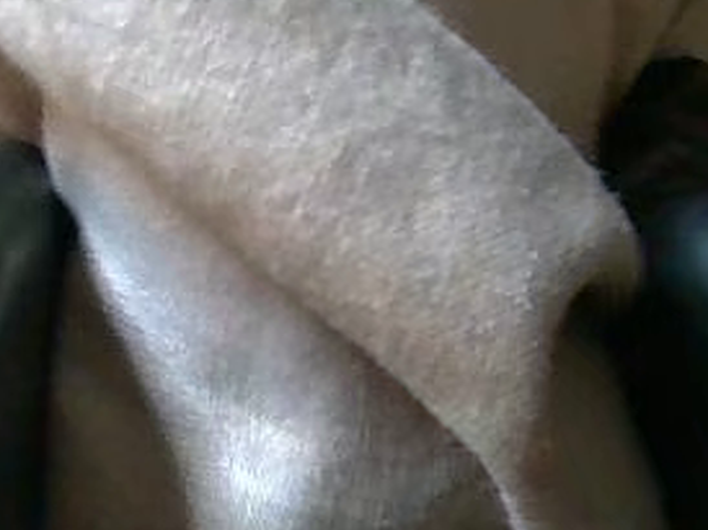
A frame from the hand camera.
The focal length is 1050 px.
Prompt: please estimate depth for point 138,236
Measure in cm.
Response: roughly 7.2 cm

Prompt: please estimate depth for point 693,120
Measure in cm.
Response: roughly 8.0 cm

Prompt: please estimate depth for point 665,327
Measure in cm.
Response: roughly 6.7 cm

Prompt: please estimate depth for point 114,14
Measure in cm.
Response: roughly 6.2 cm

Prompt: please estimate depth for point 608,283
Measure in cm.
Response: roughly 6.5 cm

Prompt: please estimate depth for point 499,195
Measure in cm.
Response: roughly 5.9 cm

